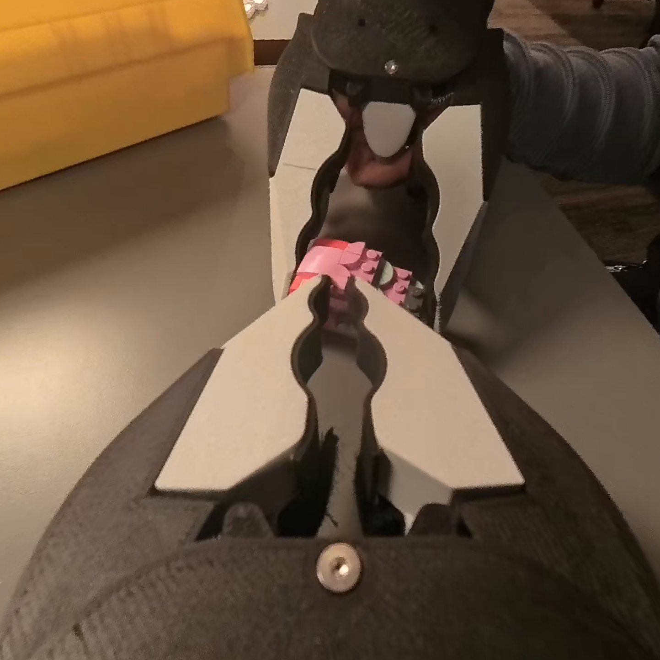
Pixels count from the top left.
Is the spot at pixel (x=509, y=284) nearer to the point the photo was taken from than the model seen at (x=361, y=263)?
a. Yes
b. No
b.
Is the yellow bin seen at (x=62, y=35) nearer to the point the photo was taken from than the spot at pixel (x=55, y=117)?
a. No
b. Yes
b.
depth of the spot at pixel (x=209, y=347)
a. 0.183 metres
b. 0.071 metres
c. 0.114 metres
a.
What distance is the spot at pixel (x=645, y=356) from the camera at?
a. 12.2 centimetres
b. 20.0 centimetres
b.
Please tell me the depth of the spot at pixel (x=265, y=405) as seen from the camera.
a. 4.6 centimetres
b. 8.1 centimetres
b.
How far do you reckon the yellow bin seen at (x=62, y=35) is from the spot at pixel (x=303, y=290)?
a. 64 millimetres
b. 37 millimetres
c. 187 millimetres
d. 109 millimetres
c.
